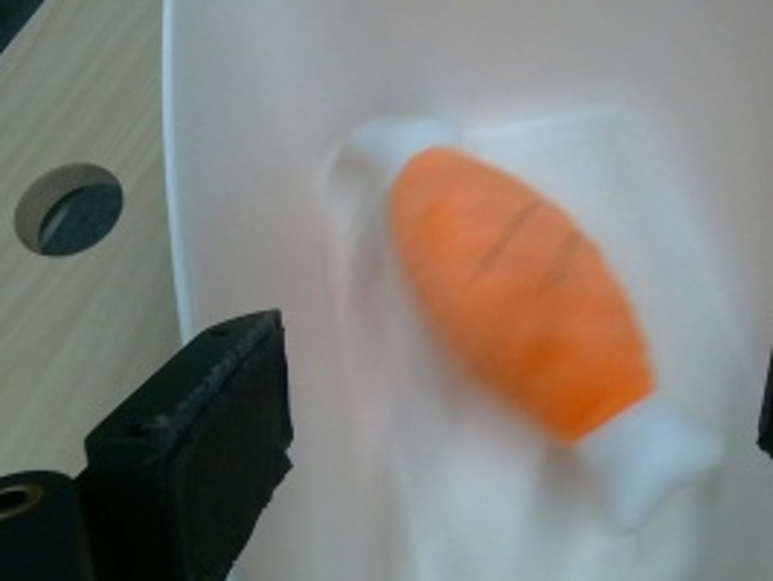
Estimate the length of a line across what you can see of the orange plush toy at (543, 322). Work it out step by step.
Actual size: about 19.7 cm
Edge pixels: (375, 125), (681, 483)
Size in pixels = sqrt((681 - 375)^2 + (483 - 125)^2) = 471 px
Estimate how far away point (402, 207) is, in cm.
25.5
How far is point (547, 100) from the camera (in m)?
0.30
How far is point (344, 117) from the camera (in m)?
0.27
